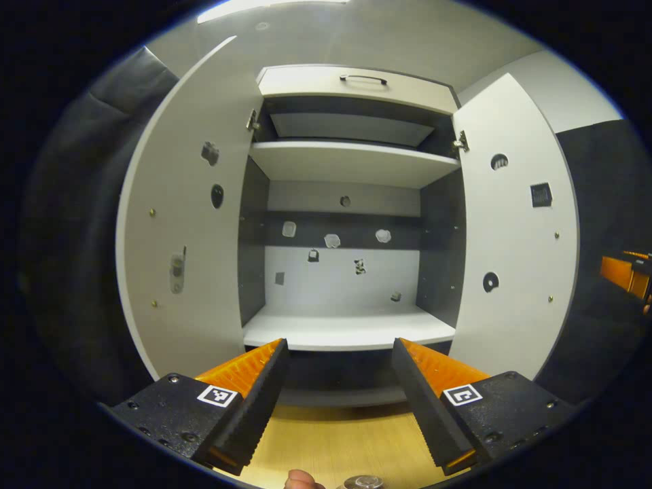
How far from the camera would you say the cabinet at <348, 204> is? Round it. 63 centimeters
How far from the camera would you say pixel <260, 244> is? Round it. 57 centimeters
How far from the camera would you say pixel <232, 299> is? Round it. 35 centimeters
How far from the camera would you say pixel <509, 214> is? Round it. 25 centimeters
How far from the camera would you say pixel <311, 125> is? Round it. 54 centimeters
